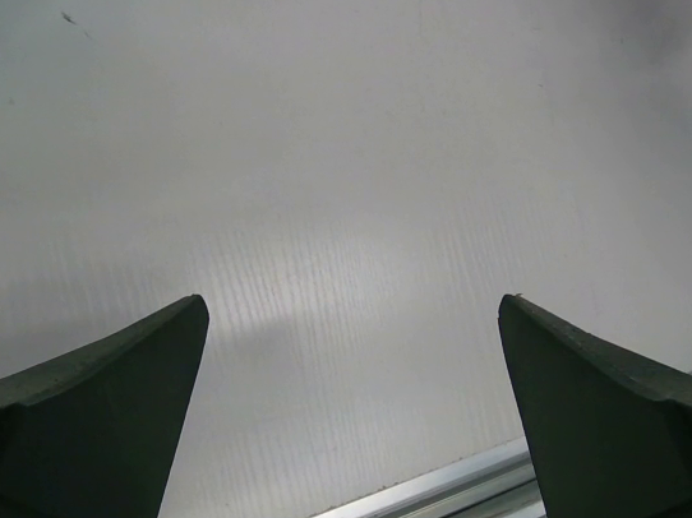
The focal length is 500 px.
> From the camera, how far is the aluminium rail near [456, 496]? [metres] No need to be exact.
About 0.29 metres from the camera.
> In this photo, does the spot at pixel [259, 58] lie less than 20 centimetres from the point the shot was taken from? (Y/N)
N
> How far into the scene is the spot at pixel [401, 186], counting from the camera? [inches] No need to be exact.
12 inches, roughly.
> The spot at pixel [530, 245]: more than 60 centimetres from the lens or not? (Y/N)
N
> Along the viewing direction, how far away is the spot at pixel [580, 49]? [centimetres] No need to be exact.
I'd estimate 36 centimetres.
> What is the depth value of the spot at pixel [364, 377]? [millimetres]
Approximately 279 millimetres.
